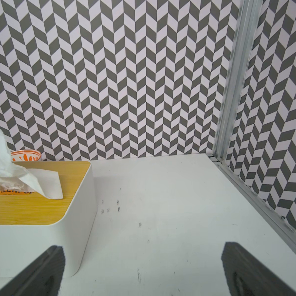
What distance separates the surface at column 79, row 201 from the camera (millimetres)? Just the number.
220
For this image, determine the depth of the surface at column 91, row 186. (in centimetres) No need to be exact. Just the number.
28
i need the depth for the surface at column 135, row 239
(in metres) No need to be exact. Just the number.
0.26
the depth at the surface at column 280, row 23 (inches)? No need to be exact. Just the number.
14
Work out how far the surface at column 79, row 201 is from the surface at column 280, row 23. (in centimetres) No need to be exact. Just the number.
48
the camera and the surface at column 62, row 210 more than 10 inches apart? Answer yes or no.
no
